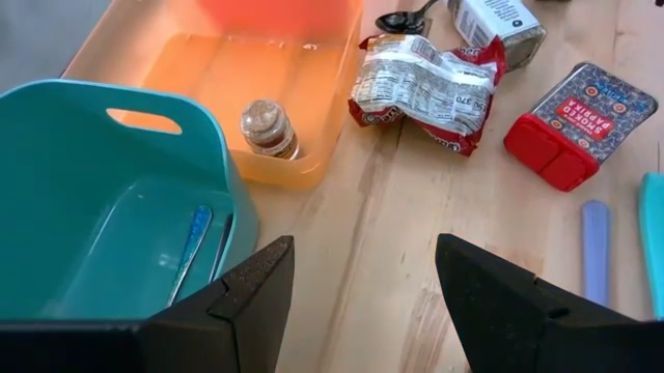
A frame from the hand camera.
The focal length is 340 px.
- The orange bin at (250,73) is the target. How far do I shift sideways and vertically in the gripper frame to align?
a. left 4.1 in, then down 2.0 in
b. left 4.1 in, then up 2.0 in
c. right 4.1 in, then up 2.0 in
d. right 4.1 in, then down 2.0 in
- b. left 4.1 in, then up 2.0 in
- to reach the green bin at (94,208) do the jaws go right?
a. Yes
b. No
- b. No
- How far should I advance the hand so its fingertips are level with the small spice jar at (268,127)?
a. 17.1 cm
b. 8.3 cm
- a. 17.1 cm
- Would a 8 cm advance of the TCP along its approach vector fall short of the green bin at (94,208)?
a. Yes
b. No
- a. Yes
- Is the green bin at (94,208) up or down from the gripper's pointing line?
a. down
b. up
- a. down
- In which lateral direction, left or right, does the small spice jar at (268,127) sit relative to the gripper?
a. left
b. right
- a. left
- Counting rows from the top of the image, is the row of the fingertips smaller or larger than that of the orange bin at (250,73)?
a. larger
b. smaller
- a. larger
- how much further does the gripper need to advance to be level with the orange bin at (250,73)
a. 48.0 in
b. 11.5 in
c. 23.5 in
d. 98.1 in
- b. 11.5 in
